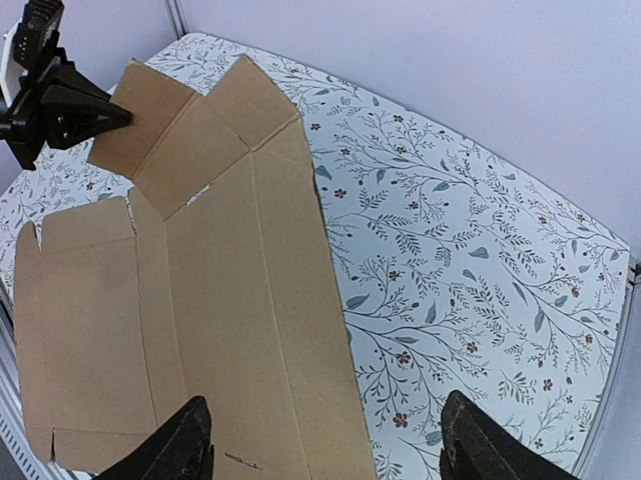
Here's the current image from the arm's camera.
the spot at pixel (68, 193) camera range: 503 mm
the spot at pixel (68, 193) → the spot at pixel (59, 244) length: 193 mm
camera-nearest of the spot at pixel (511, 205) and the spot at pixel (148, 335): the spot at pixel (148, 335)
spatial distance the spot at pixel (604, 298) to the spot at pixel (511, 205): 221 mm
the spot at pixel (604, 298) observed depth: 405 mm
